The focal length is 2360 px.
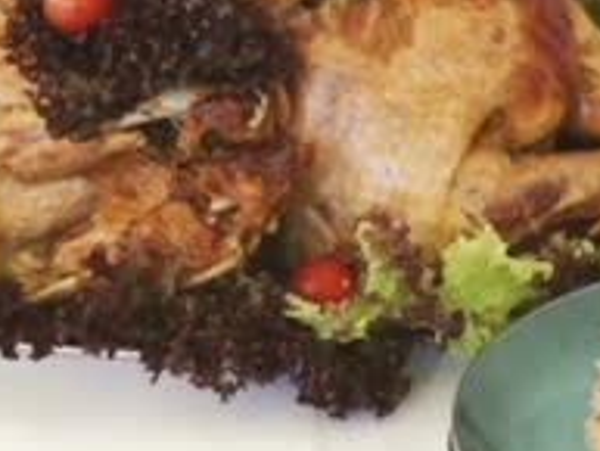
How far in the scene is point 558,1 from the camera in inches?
45.5

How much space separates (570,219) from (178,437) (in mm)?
212

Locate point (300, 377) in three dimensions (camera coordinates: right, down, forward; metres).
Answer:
(0.00, 0.07, 1.04)

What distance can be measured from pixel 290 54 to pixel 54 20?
11 cm

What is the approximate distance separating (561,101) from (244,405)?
21cm

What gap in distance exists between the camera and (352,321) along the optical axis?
1.03 metres

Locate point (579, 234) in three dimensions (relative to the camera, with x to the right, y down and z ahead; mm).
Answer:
(132, 4, 1111)

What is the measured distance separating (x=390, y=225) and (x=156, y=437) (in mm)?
140

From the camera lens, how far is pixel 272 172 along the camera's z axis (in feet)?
3.47

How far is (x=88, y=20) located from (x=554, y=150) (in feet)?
0.83

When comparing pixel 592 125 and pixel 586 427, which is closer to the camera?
pixel 586 427

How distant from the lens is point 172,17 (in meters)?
1.04

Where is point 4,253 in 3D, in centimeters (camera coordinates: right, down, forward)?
(-13, 1, 107)

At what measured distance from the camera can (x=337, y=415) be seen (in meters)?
1.04

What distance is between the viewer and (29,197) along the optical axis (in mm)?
1063

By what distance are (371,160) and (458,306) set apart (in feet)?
0.28

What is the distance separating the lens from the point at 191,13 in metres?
1.05

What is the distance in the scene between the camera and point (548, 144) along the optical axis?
1.14 meters

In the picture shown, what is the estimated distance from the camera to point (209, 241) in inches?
41.3
